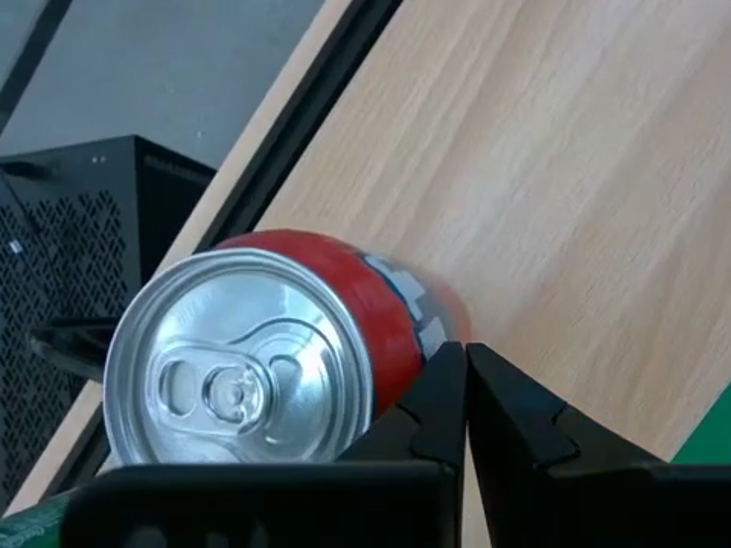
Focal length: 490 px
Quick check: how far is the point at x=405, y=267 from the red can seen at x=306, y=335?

In the real scene, the point at x=405, y=267 and the red can seen at x=306, y=335 are separated by 0.108 m, point to point.

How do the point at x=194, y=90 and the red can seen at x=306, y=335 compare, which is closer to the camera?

Out of the point at x=194, y=90 and the red can seen at x=306, y=335, closest to the camera is the red can seen at x=306, y=335.

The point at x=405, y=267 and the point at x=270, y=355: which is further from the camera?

Seen from the camera, of the point at x=405, y=267 and the point at x=270, y=355 the further one is the point at x=405, y=267.

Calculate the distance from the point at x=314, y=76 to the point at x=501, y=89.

The distance of the point at x=314, y=76 from the point at x=501, y=89 is about 0.101 m.

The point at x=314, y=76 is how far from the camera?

The depth of the point at x=314, y=76 is 0.255 m.

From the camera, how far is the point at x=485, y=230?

The point at x=485, y=230 lies at roughly 0.199 m from the camera.

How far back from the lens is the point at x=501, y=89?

The estimated depth of the point at x=501, y=89 from the camera is 0.200 m.

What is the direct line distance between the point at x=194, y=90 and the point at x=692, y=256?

The vector from the point at x=194, y=90 to the point at x=692, y=256 has a length of 1.327 m.

